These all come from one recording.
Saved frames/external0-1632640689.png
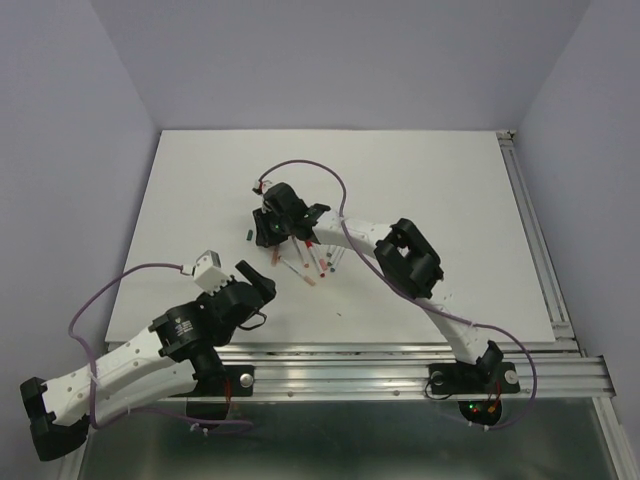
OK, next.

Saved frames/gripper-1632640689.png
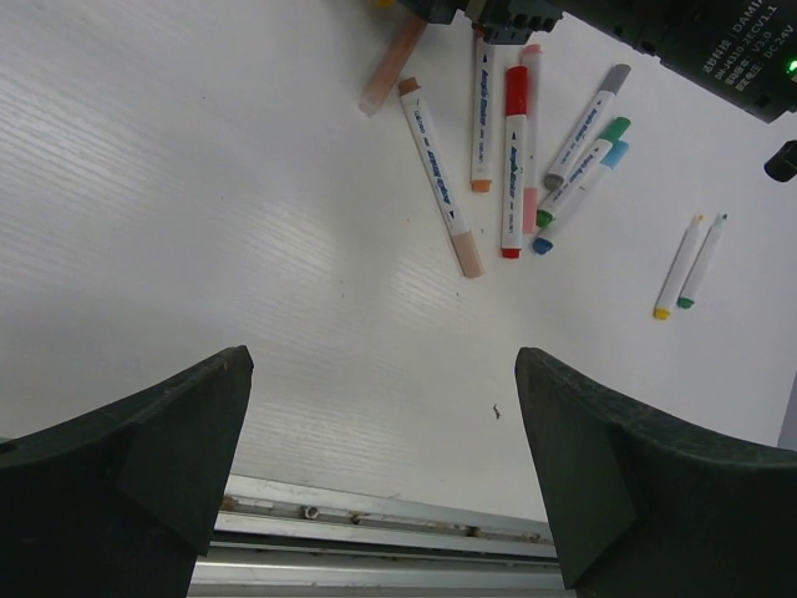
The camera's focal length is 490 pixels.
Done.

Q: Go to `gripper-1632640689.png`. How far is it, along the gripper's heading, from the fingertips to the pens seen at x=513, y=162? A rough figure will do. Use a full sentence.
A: The approach depth from the fingertips to the pens seen at x=513, y=162 is about 19 cm.
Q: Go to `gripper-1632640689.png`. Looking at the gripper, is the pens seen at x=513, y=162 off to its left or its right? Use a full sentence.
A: Aligning the TCP with the pens seen at x=513, y=162 requires a shift to the right.
